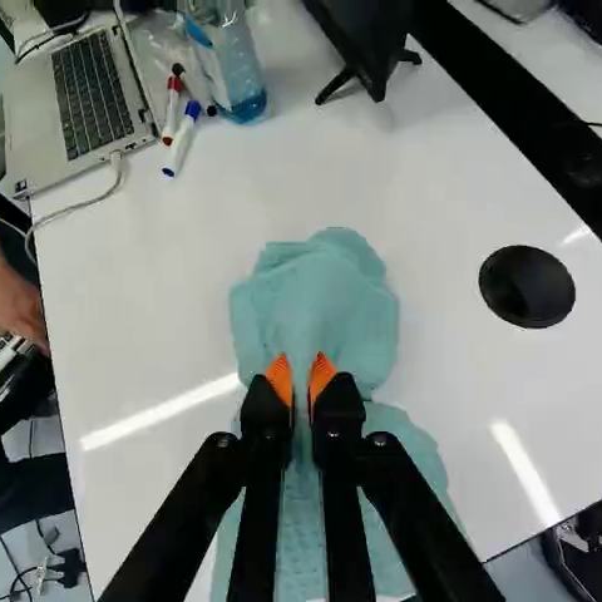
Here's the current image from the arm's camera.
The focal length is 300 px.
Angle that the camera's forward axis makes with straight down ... 21°
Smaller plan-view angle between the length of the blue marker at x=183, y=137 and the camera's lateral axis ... 78°
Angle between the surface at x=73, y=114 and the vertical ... 89°
